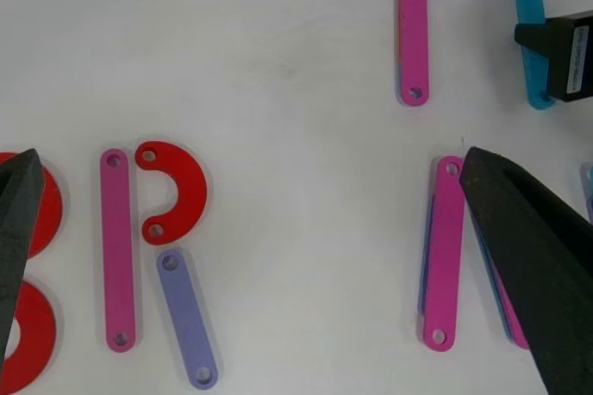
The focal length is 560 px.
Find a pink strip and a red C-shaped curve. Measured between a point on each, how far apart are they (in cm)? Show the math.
Pink strip: pixel (118, 259), depth ~ 35.0 cm
Red C-shaped curve: pixel (160, 156), depth ~ 37.2 cm
Offset across the image ~ 7.1 cm
Depth offset = 37.2 - 35.0 = 2.2 cm
Straight-line distance = sqrt(offset across the image**2 + depth offset**2) = sqrt(7.1**2 + 2.2**2) = 7.4 cm
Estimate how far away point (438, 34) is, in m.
0.42
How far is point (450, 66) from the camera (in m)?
0.41
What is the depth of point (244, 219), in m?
0.37
